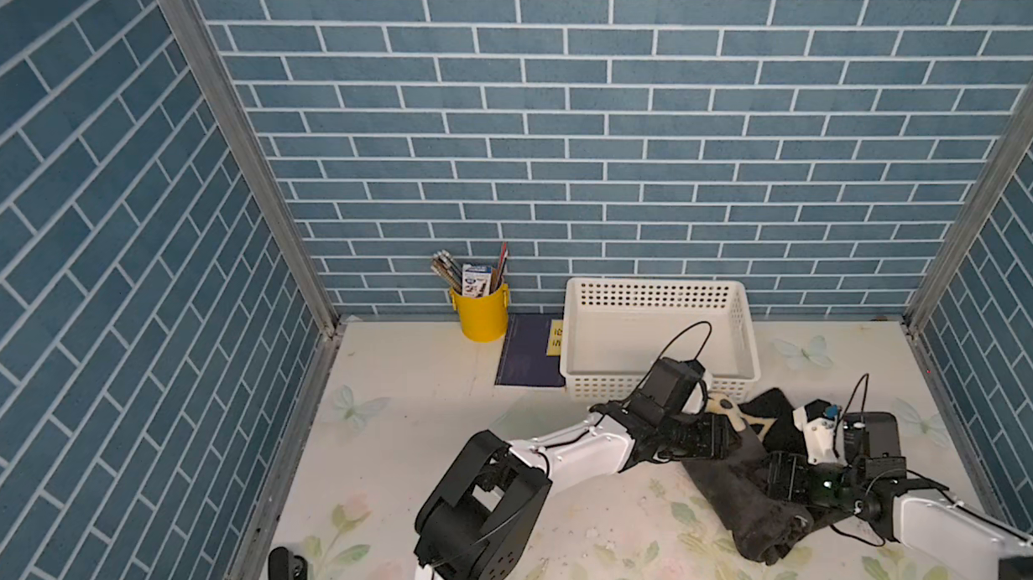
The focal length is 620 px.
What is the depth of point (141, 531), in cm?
75.7
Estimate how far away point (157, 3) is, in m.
0.792
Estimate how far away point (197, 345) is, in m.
0.859
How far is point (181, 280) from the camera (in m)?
0.828
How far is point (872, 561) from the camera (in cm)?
91.9
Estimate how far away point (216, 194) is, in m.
0.925
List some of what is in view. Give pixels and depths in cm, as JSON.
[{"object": "yellow metal pencil bucket", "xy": [482, 318], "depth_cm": 116.5}, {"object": "dark blue book", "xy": [527, 333], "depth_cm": 119.7}, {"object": "red pencil", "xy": [503, 253], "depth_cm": 112.9}, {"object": "white blue pencil box", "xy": [477, 279], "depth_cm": 107.2}, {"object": "bundle of pencils", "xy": [441, 262], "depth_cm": 107.4}]
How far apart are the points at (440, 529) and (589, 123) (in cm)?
66.2
